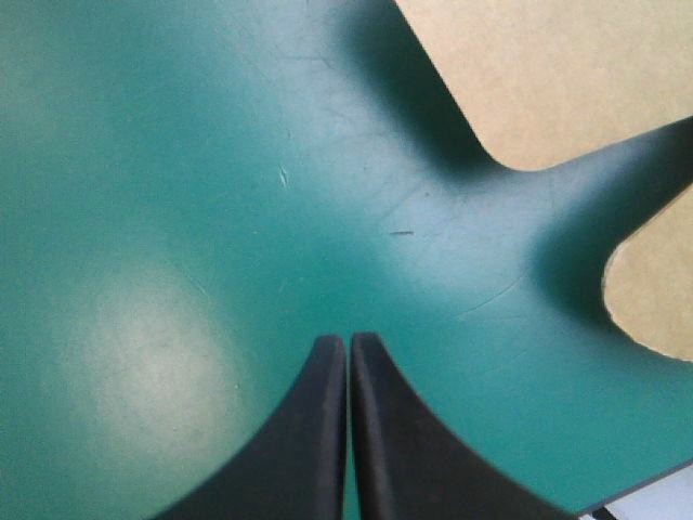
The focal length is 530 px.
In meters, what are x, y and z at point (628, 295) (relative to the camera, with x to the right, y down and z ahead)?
(0.092, 0.020, 0.174)

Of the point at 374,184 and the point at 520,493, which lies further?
the point at 374,184

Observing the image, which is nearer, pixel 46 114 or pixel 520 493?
pixel 520 493

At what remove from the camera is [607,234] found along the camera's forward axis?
0.210 metres

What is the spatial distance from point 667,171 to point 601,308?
0.191ft

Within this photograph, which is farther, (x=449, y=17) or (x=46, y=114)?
(x=46, y=114)

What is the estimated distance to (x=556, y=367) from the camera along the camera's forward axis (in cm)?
21.3

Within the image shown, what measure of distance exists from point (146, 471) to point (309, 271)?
0.343ft

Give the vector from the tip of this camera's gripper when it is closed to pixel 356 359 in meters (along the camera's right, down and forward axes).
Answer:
(0.001, -0.008, -0.018)

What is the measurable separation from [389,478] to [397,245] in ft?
0.493

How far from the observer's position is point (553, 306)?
0.212 metres

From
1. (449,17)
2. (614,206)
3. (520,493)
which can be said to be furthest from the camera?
(614,206)

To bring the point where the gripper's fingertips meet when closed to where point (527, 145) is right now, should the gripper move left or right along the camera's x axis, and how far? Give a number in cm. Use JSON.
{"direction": "right", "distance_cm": 5.1}

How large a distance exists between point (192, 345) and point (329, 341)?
4.82 inches

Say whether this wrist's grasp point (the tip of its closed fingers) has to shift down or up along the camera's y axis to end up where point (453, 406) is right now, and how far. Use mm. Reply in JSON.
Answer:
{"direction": "down", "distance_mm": 38}

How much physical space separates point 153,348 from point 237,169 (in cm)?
8.0

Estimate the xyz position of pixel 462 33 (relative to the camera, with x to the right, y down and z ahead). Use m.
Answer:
(0.032, -0.054, 0.144)

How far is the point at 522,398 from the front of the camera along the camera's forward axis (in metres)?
0.213

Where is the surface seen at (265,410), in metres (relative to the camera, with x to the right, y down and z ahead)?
(-0.031, 0.071, 0.217)

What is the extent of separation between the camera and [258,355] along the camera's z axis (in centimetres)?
21.6

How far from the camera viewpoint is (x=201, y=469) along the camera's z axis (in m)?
0.218

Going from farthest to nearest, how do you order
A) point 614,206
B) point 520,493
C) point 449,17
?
point 614,206, point 449,17, point 520,493

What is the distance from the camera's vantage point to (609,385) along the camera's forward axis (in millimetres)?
212

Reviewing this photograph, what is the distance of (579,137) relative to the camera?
15.0 centimetres

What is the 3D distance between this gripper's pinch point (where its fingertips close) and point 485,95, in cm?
8.4

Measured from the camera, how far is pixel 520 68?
0.146 m

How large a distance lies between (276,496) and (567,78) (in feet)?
0.426
